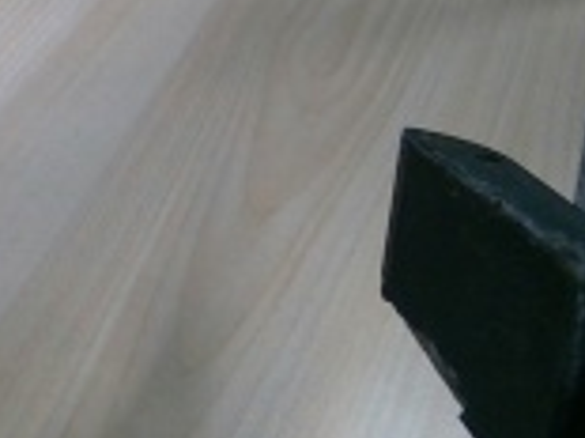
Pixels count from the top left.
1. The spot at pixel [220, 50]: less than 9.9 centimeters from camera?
no
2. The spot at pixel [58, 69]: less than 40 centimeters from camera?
yes
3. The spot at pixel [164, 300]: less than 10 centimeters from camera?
no
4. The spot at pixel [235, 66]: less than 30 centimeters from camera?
yes
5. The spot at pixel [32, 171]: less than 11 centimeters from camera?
no
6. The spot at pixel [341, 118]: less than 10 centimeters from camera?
no
